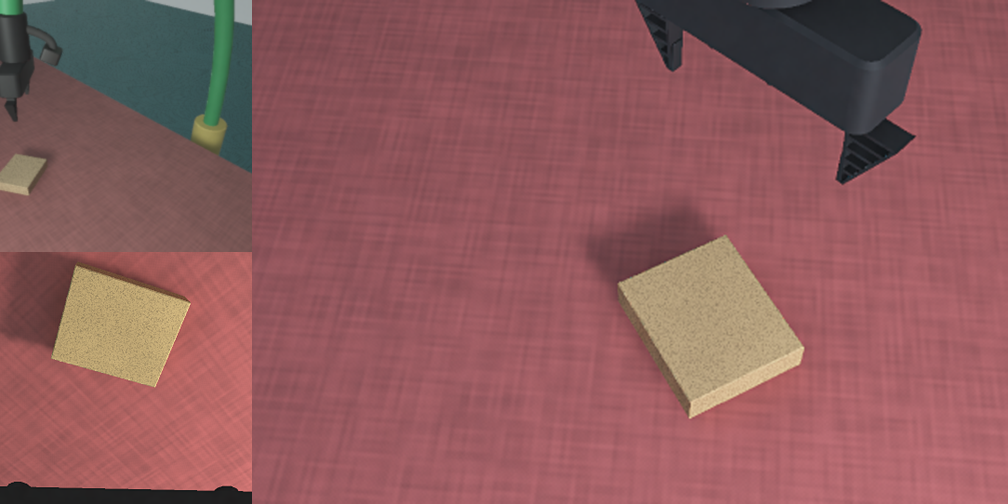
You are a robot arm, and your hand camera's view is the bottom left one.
What's the additional depth of the point at column 171, row 388 compared with the box seen at column 118, row 325, in centimetres? Use a full sentence.
Answer: From the camera, the point at column 171, row 388 is more distant than the box seen at column 118, row 325 by 5.4 centimetres.
What's the additional depth of the point at column 33, row 469 compared with the point at column 60, row 346, in centimetres? Use a full sentence.
Answer: From the camera, the point at column 33, row 469 is more distant than the point at column 60, row 346 by 8.4 centimetres.
What's the additional depth of the point at column 149, row 466 compared with the point at column 203, row 285, in centimetres? Use a full sentence.
Answer: From the camera, the point at column 149, row 466 is more distant than the point at column 203, row 285 by 8.3 centimetres.
Range to the point at column 240, row 287, in centimetres? Use a full sentence.
Answer: The estimated depth of the point at column 240, row 287 from the camera is 26.6 centimetres.
